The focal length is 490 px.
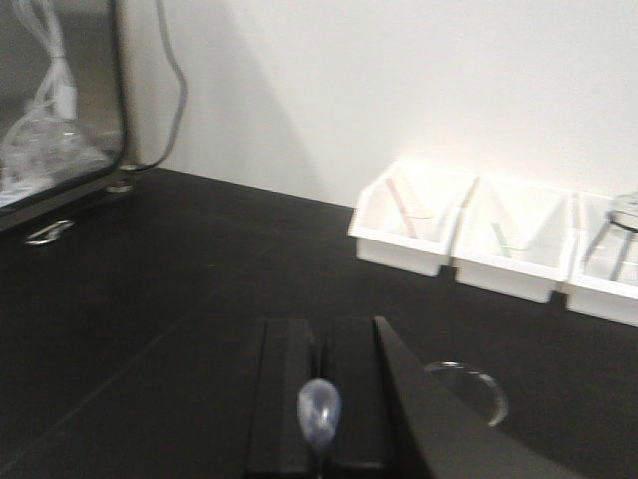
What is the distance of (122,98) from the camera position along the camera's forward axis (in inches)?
36.96

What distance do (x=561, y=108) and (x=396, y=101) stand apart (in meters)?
0.269

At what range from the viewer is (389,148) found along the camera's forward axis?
930 mm

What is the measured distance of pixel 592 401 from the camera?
1.789ft

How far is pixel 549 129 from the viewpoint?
0.808 meters

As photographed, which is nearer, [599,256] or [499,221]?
[599,256]

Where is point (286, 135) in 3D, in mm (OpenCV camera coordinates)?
(-69, -180, 1005)

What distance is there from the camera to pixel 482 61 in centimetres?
80.8

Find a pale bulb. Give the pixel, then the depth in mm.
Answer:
(319, 411), 86 mm

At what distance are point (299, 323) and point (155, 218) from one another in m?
0.856

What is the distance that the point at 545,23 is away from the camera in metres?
0.753

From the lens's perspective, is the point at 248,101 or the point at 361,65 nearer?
the point at 361,65

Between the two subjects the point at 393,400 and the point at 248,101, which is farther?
the point at 248,101

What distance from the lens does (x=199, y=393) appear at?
526 millimetres

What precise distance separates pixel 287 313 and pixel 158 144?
26.06 inches

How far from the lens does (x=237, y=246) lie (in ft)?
2.710

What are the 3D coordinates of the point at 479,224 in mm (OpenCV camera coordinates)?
(268, 2, 828)

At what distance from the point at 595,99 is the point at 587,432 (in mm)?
504
